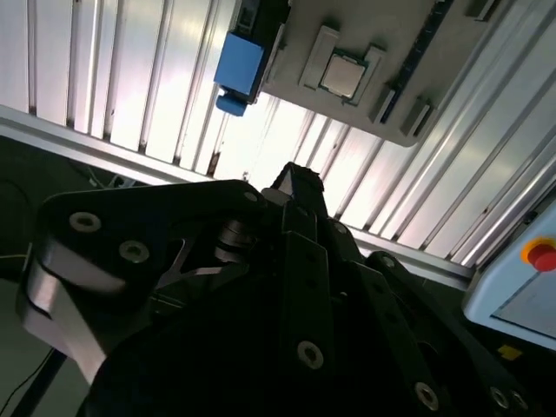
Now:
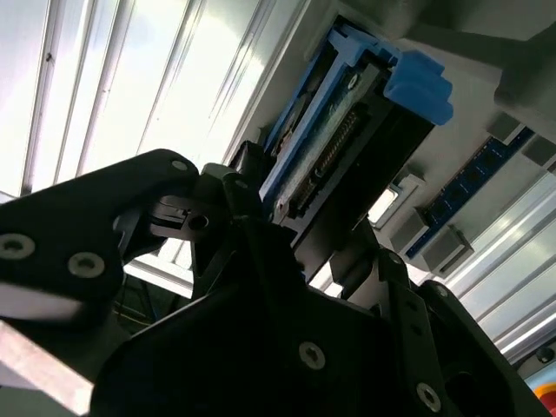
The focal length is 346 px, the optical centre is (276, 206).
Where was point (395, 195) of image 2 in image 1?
[363, 69]
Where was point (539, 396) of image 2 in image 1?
[528, 252]
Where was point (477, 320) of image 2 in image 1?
[465, 194]
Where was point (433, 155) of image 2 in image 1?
[390, 30]
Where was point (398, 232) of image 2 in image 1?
[373, 108]
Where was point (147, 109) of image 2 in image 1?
[156, 30]
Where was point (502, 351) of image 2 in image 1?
[495, 225]
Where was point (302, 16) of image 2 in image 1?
out of view
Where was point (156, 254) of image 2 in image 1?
[179, 166]
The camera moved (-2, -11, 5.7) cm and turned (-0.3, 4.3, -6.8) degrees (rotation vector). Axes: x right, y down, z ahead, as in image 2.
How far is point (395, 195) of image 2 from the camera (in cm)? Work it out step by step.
In image 1: (363, 69)
Lens distortion: small
Without the rotation = (363, 69) rotated by (0.3, -4.3, 6.8) degrees = (351, 79)
Shift in y = 79 - 195 = -116 px
Pixels from centre = 79 - 206 = -127 px
Depth = (focal length * move down - pixels from centre * move ahead) / shift = (346 * (-11) - (-127) * 5.7) / (-116) = (-3806 - (-723.9)) / (-116) = -3082.1 / (-116) = 26.6 cm
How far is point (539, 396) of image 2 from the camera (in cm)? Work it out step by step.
In image 1: (528, 252)
Lens distortion: small
Without the rotation = (528, 252) rotated by (0.3, -4.3, 6.8) degrees = (484, 275)
Shift in y = 275 - 396 = -121 px
Pixels from centre = 275 - 206 = 69 px
Depth = (focal length * move down - pixels from centre * move ahead) / shift = (346 * (-11) - 69 * 5.7) / (-121) = (-3806 - 393.3) / (-121) = -4199.3 / (-121) = 34.7 cm
